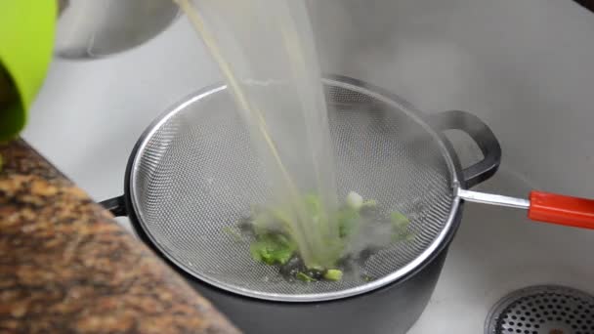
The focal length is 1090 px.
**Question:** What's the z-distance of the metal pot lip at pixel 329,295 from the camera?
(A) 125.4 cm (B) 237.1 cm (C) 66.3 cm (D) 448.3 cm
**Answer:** (C) 66.3 cm

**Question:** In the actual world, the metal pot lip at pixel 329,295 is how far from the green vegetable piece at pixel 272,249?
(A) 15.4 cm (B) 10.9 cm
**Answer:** (B) 10.9 cm

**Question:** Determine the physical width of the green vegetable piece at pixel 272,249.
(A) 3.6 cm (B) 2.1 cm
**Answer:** (B) 2.1 cm

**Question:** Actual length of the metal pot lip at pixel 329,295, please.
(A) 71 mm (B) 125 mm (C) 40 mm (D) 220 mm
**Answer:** (D) 220 mm

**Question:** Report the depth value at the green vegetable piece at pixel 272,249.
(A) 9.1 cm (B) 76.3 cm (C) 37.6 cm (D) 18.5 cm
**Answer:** (B) 76.3 cm

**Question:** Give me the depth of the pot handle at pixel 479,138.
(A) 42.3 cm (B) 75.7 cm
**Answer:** (B) 75.7 cm

